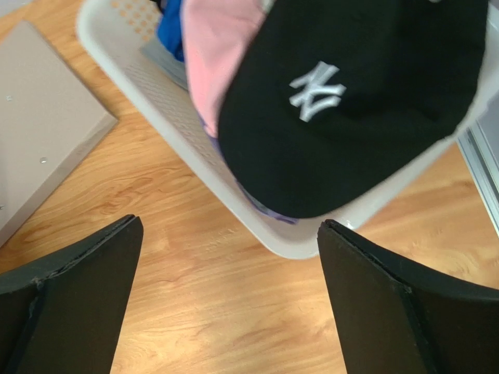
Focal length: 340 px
What's the approach distance from the fingertips to the spot located at (353, 101)?
Answer:
Approx. 0.096 m.
side-to-side offset of the spot located at (353, 101) from fingertips
Answer:
0.081 m right.
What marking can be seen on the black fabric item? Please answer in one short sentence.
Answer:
The black fabric bears a white logo of interlocking letters that resembles "NY".
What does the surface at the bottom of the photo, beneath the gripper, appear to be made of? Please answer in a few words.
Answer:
Wood, or a wood-look material.
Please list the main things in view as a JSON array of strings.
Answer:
["white basket", "black fabric item with a white logo", "pink fabric", "blue fabric", "grey flat-faced object", "wood-grain surface", "two dark gripper fingers"]
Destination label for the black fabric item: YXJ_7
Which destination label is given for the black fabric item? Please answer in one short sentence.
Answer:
The destination label given for the black fabric item is YXJ_7.
